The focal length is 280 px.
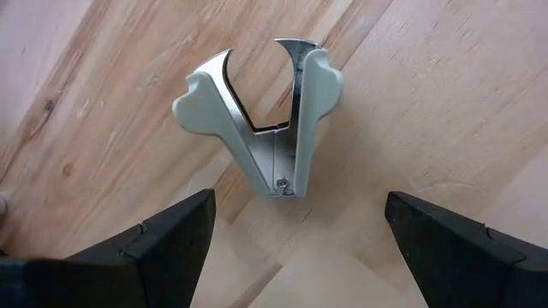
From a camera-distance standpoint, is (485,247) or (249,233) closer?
(485,247)

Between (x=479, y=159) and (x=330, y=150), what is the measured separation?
0.182 ft

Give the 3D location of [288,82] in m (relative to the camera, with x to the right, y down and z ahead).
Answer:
(0.005, -0.029, 0.108)

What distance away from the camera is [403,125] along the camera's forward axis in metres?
0.10

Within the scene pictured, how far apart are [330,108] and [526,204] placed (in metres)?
0.09

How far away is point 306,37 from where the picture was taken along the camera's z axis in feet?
0.35

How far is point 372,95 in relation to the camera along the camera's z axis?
0.10 metres

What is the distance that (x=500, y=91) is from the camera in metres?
0.10

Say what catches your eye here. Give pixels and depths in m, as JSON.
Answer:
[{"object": "table", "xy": [445, 103], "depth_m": 0.102}, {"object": "staple remover", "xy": [264, 152], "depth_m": 0.096}]

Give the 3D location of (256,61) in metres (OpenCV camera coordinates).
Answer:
(-0.008, -0.037, 0.109)

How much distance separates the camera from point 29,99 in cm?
12.2

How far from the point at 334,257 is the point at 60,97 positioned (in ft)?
0.45

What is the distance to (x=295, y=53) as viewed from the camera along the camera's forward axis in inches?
3.29

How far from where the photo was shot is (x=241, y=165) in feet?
0.32

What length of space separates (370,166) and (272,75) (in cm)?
5.2

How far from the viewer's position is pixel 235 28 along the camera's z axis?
10.8 centimetres
